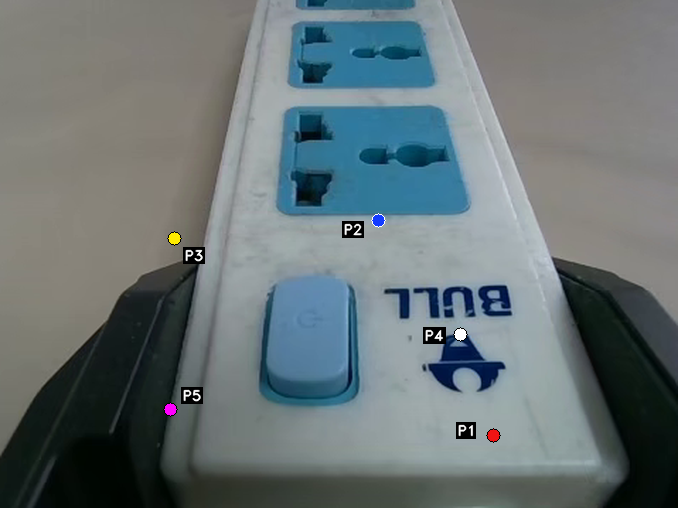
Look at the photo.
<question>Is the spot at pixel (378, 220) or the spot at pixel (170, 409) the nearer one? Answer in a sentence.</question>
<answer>The spot at pixel (170, 409) is closer.</answer>
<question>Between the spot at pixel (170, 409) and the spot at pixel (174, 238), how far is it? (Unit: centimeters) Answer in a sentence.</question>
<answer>It comes to 6.9 cm.</answer>
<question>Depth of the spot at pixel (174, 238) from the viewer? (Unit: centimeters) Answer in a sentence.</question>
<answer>That's 13.1 cm.</answer>
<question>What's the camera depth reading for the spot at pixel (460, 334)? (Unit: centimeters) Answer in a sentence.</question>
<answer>It's 7.7 cm away.</answer>
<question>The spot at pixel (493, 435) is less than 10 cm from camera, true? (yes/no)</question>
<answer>Yes</answer>
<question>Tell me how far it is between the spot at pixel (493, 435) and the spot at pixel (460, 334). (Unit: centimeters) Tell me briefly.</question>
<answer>Estimated: 1.4 cm.</answer>
